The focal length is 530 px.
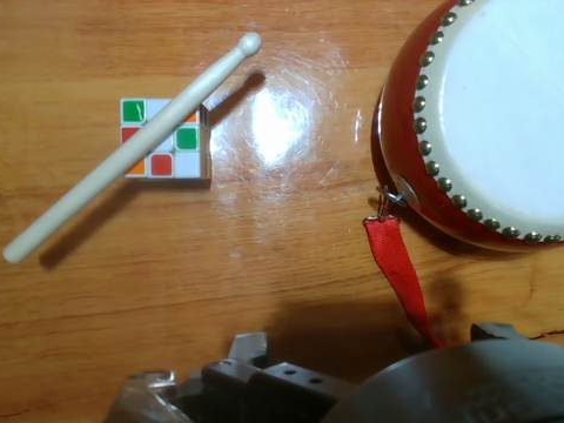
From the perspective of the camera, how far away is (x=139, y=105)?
0.365 metres

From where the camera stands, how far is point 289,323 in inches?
16.79

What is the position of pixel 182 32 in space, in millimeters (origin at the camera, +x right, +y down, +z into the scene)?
(-78, -141, 420)

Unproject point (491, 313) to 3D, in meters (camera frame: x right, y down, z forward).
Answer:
(0.167, 0.081, 0.428)

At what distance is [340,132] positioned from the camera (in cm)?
42.3

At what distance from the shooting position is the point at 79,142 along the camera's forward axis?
0.422 meters

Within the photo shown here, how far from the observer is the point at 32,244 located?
0.356m

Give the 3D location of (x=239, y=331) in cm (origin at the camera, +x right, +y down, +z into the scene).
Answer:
(-3.4, 9.7, 42.5)

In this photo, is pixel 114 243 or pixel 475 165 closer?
pixel 475 165

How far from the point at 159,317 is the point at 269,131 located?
174mm

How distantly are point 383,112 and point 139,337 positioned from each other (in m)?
0.257

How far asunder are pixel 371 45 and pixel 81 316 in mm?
316

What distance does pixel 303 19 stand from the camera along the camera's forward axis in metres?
0.421

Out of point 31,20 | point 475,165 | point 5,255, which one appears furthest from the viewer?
point 31,20

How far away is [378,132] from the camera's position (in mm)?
384

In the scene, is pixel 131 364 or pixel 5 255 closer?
pixel 5 255

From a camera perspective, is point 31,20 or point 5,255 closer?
point 5,255

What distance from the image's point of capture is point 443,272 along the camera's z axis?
0.426 meters

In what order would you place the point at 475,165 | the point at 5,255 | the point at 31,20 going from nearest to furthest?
the point at 475,165
the point at 5,255
the point at 31,20

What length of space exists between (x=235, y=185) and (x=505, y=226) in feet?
0.661

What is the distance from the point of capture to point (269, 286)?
42.6 cm

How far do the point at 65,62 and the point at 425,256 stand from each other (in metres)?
0.324

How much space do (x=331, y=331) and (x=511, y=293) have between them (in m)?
0.146
